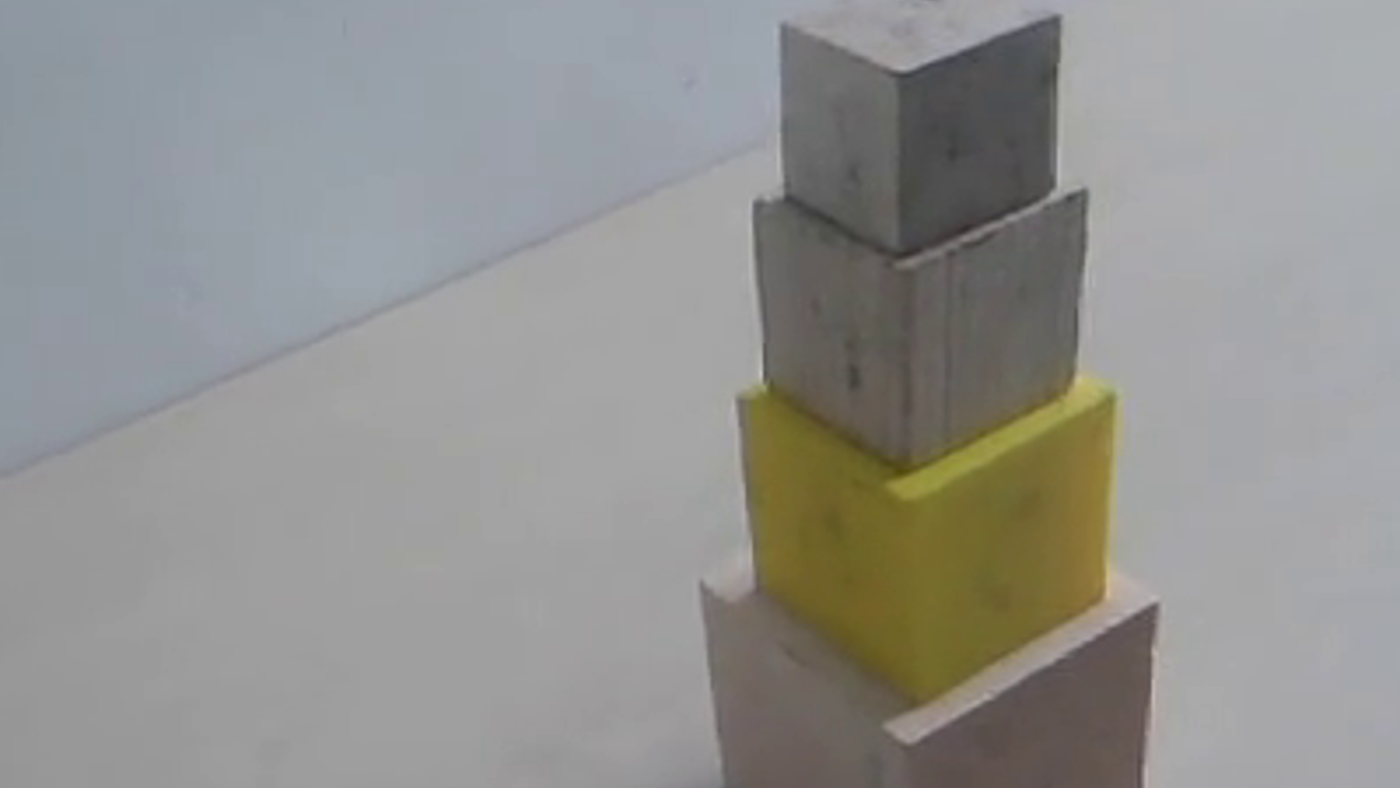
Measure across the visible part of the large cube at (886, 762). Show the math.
Actual size ≈ 9.9 cm
Edges: (722, 755), (1141, 774)
Size in the image = √((1141 - 722)² + (774 - 755)²) = 419 px
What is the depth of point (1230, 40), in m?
0.749
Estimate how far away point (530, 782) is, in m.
0.471
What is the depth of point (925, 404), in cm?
33.2
